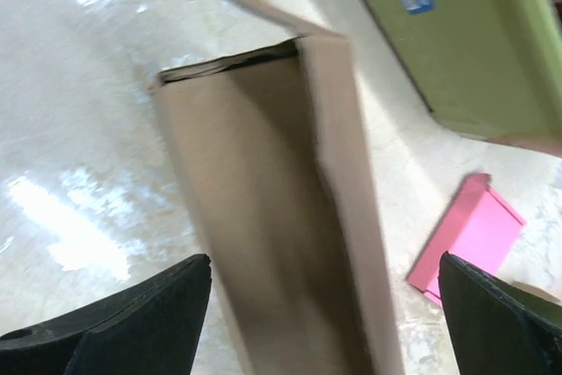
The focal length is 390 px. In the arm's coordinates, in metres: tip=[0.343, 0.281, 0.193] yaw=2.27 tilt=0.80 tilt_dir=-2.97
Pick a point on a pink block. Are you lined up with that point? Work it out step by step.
Pink block: at (479, 229)
Spot straight below the gripper: (323, 258)
Offset right in the picture ~ 0.254 m
Offset up in the picture ~ -0.054 m, ignoring height (the point only appears above the landing spot because of the viewpoint)
Picture right, in the arm's axes = (cos(yaw), sin(yaw)) = (cos(2.27), sin(2.27)) = (-0.644, 0.765)
Picture up, in the arm's axes = (-sin(yaw), cos(yaw)) = (-0.765, -0.644)
Move = offset right * picture right + offset up * picture up = 0.254 * (-0.644, 0.765) + (-0.054) * (-0.765, -0.644) = (-0.122, 0.229) m
Goal = tip + move = (0.343, 0.281) + (-0.122, 0.229) = (0.221, 0.510) m
Distance to move = sqrt((-0.122)**2 + 0.229**2) = 0.259 m
Lined up (within 0.02 m)? 0.259 >= 0.02, so no
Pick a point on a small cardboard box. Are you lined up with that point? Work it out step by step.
Small cardboard box: at (262, 126)
Spot straight below the gripper: (323, 258)
Offset right in the picture ~ -0.024 m
Offset up in the picture ~ 0.049 m
Picture right, in the arm's axes = (cos(yaw), sin(yaw)) = (cos(2.27), sin(2.27)) = (-0.644, 0.765)
Picture up, in the arm's axes = (-sin(yaw), cos(yaw)) = (-0.765, -0.644)
Move = offset right * picture right + offset up * picture up = -0.024 * (-0.644, 0.765) + 0.049 * (-0.765, -0.644) = (-0.022, -0.050) m
Goal = tip + move = (0.343, 0.281) + (-0.022, -0.050) = (0.321, 0.231) m
Distance to move = sqrt((-0.022)**2 + (-0.050)**2) = 0.055 m
Lined up (within 0.02 m)? 0.055 >= 0.02, so no
